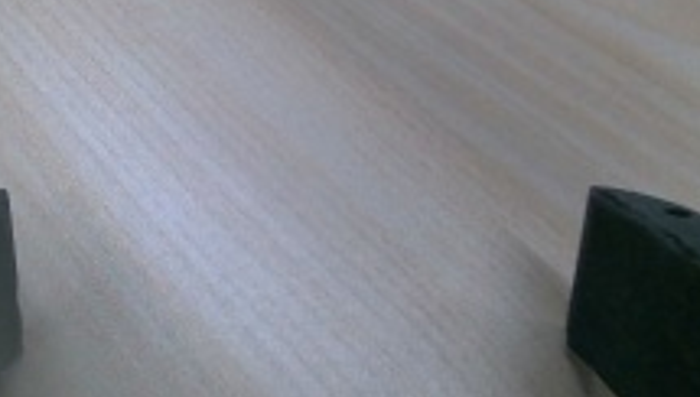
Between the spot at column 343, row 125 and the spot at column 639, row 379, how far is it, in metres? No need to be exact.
0.06

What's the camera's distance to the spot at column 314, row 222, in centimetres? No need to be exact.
11

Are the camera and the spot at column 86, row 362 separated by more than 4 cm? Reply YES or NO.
YES

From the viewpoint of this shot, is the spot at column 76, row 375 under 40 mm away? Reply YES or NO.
NO

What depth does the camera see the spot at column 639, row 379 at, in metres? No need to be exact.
0.08

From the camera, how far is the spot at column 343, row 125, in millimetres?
121

